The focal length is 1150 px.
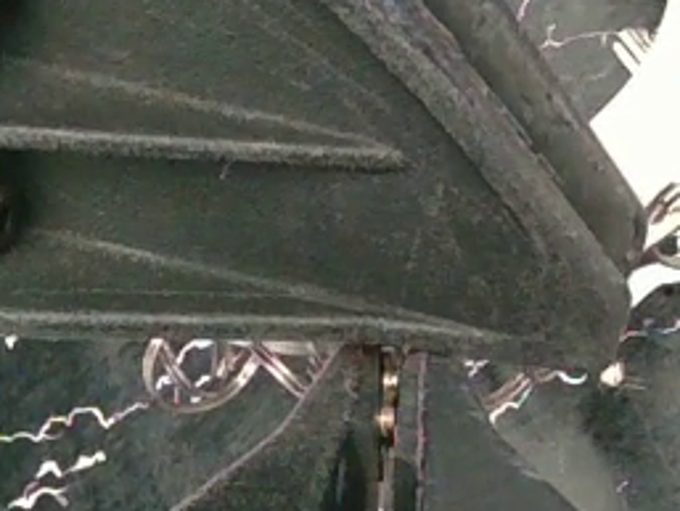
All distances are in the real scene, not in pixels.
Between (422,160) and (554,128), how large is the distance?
21 millimetres

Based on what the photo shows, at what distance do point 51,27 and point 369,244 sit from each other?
1.63 inches

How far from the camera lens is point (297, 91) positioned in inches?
4.82

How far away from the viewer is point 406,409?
0.393 feet

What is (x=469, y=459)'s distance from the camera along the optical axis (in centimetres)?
9.9

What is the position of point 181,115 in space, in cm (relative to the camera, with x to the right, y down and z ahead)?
(-1.6, -1.5, 12.3)

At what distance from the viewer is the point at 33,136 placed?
0.119m

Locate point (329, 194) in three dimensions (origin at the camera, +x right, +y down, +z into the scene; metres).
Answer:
(-0.001, -0.007, 0.129)

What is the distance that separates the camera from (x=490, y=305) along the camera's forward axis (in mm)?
134

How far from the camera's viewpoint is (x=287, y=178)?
129 millimetres

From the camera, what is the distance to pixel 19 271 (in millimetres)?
133

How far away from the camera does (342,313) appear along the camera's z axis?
0.136 metres

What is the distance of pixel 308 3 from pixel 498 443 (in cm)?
4.7

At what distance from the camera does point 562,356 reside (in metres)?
0.136

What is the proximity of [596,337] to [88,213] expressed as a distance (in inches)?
2.40

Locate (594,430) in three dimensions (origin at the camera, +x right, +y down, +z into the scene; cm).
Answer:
(4.8, 3.3, 21.3)

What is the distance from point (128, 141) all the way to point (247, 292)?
0.082 feet

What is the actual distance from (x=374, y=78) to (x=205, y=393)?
0.142 m
